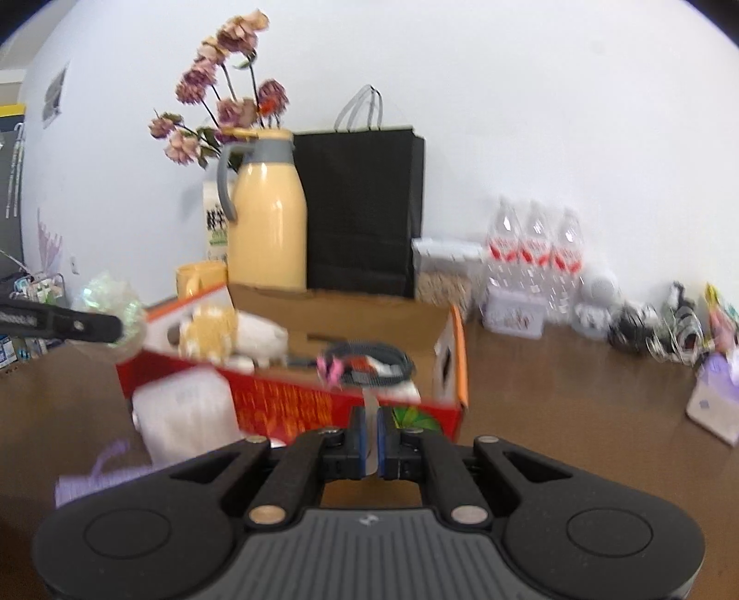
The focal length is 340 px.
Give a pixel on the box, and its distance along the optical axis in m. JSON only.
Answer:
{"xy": [287, 406], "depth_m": 0.238}

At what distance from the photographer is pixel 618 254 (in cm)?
53.8

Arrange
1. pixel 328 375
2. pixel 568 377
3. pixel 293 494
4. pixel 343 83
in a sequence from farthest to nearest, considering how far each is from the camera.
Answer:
pixel 343 83 > pixel 568 377 > pixel 328 375 > pixel 293 494

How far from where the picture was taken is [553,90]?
18.47 inches

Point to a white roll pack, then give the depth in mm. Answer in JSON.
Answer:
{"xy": [185, 416], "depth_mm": 178}

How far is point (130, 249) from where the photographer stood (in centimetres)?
98.1

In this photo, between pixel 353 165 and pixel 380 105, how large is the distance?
0.586 ft

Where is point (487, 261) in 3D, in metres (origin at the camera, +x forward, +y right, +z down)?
(0.561, 0.202, -0.124)

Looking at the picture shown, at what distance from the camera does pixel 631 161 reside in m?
0.46

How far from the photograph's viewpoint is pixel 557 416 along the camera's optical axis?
0.32 meters

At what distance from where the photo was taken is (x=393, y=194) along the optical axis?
54.6 cm

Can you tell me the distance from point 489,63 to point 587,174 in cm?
29.1

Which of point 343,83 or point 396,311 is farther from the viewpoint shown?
point 343,83

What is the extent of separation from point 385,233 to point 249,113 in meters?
0.34

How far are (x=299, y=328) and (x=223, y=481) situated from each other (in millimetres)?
411

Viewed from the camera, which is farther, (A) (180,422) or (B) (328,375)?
(B) (328,375)

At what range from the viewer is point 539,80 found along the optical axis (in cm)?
47.1

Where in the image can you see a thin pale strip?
(371, 399)

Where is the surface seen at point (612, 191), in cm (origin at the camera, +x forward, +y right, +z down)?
(50.1, 47.0, -27.4)

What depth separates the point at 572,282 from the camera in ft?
1.80
